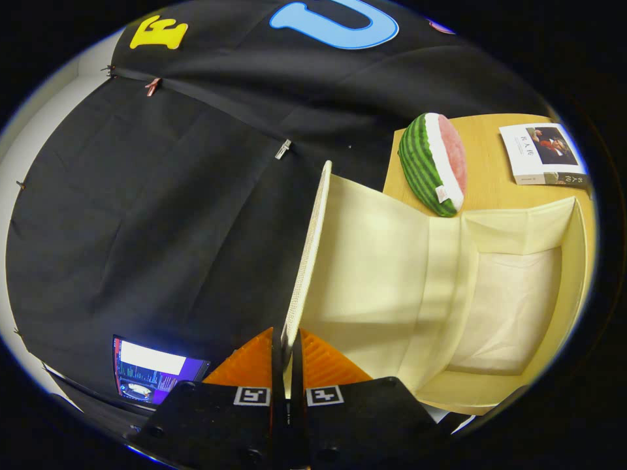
Which is the closer of the two, point x=198, y=159 or point x=309, y=199? Point x=198, y=159.
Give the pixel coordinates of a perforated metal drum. Not in view.
At which pixel can you see the watermelon-slice plush, and how far away, in cm? x=433, y=164, 37.0 cm
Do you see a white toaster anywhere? No.
At which pixel can you see the lit screen, and how far away, in cm? x=152, y=376, 40.9 cm
